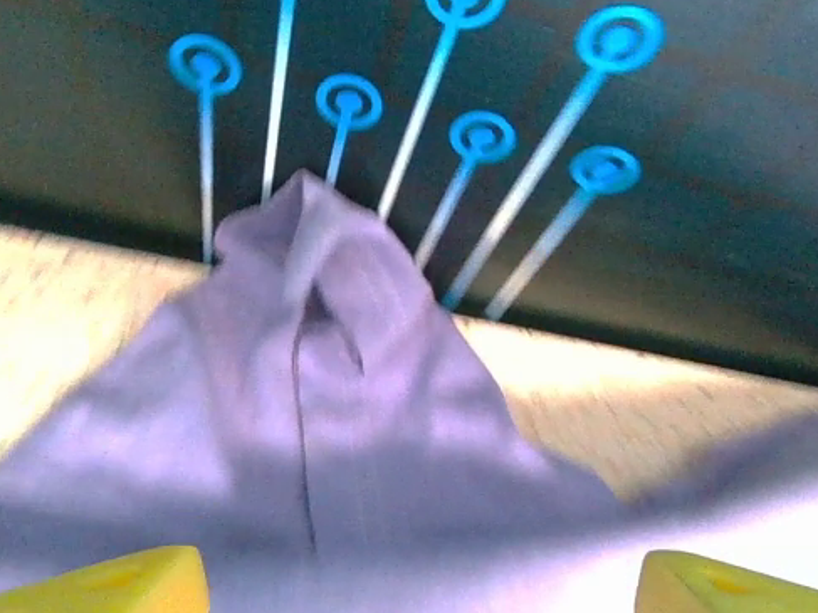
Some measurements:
tool tip to the t-shirt near (361, 429): 132 mm
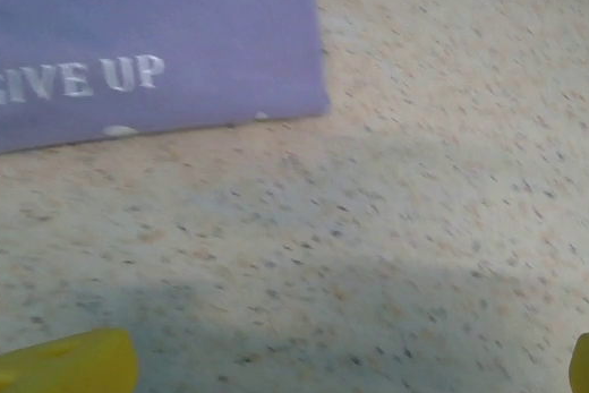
tool tip to the inside-out t-shirt near (130, 25): 141 mm
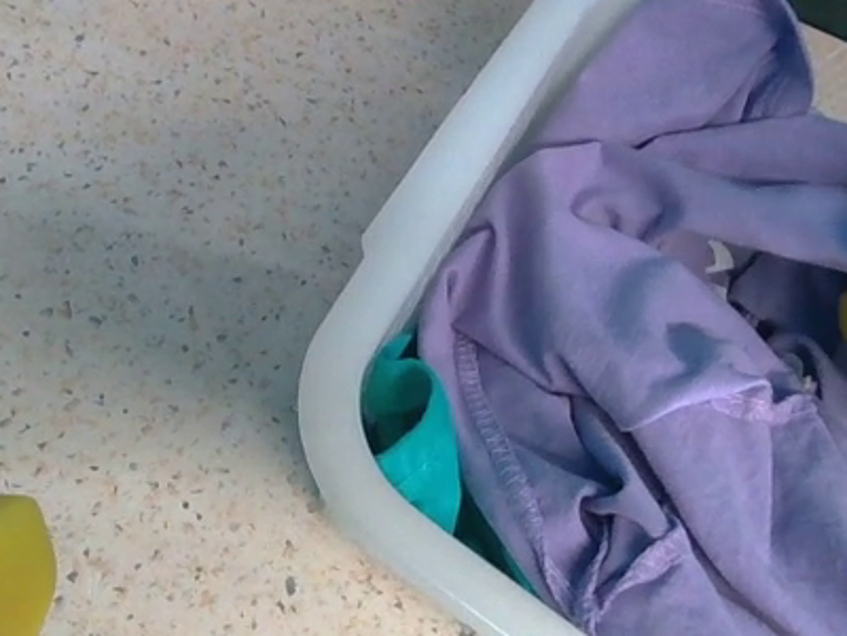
tool tip to the teal-green garment near (409, 444): 118 mm
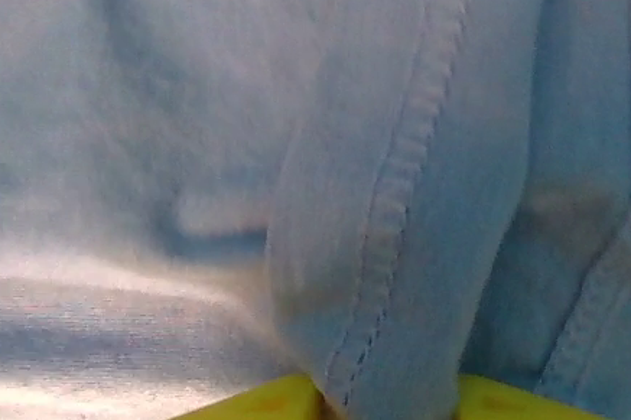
tool tip to the t-shirt near (126, 57): 74 mm
